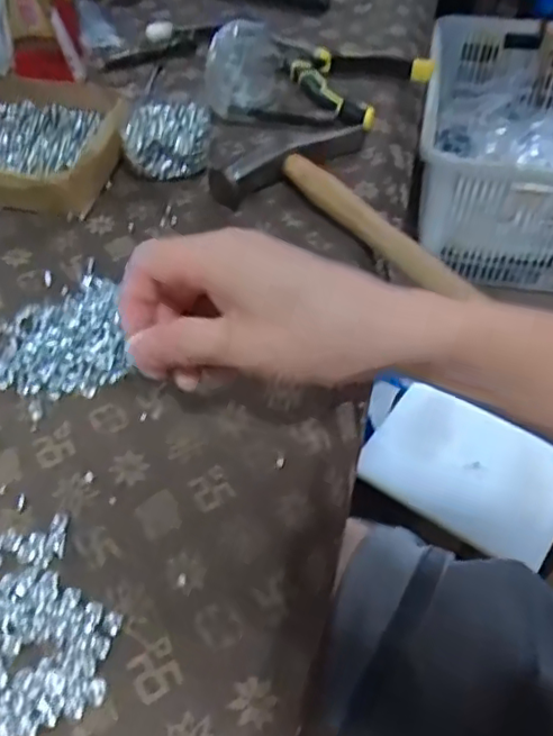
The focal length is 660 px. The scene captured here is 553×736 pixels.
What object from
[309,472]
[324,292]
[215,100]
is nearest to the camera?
[324,292]

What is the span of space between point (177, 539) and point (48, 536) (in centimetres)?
6.5

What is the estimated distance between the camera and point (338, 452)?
14.86 inches

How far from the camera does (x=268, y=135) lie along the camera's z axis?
0.55 metres

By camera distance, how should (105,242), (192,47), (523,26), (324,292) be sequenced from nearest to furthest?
(324,292) → (105,242) → (192,47) → (523,26)

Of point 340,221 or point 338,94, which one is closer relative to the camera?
point 340,221

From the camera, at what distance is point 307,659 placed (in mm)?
310

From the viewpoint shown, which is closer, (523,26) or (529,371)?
(529,371)

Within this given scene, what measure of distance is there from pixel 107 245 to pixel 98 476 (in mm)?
193

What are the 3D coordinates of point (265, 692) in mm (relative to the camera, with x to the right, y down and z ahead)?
(-5, 142, 286)

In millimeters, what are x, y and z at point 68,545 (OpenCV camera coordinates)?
(-105, 89, 329)

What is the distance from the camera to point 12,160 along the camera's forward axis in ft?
1.69

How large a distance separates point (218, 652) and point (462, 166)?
1.11 meters

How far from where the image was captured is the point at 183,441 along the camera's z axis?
370 mm

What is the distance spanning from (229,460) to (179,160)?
0.26 metres

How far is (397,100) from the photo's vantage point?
24.09 inches

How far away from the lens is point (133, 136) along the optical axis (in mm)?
507

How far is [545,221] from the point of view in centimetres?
137.0

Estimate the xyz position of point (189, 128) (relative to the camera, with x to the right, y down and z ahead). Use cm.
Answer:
(-6.8, -18.7, 51.8)

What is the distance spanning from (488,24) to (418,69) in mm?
1183

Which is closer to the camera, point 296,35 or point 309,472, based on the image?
point 309,472

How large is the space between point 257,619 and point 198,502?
0.07 m

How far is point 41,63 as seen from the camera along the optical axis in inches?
23.12
